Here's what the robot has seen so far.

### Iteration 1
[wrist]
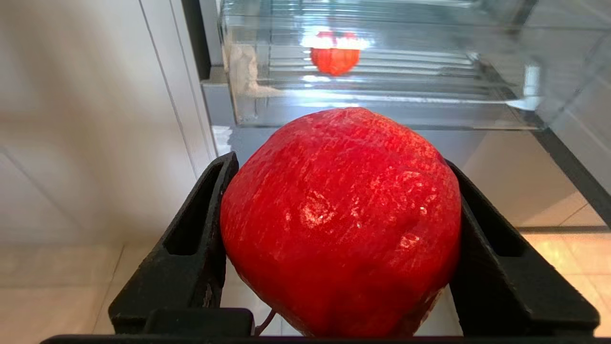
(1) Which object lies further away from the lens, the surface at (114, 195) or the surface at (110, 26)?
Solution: The surface at (114, 195).
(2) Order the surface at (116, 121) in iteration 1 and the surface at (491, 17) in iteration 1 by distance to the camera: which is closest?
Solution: The surface at (491, 17) in iteration 1.

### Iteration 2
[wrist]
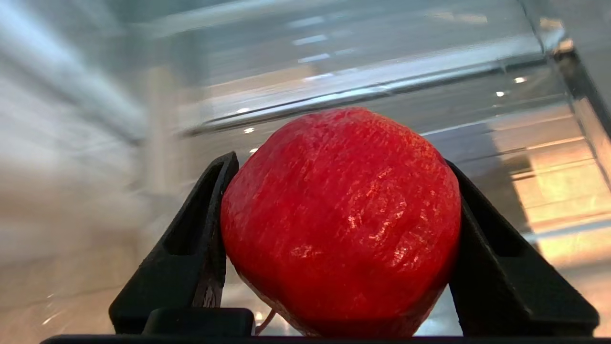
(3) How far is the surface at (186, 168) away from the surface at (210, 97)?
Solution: 9.3 cm.
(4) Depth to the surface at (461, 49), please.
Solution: 36.9 cm.
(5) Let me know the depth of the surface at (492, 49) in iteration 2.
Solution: 37.7 cm.
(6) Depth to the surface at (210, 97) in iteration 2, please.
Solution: 35.6 cm.
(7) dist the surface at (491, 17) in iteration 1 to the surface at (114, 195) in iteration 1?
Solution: 104.7 cm.
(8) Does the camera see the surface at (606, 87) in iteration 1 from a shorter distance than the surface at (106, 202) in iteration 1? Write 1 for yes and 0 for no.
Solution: 1
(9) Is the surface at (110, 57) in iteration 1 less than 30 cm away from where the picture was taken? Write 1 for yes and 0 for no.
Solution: 0
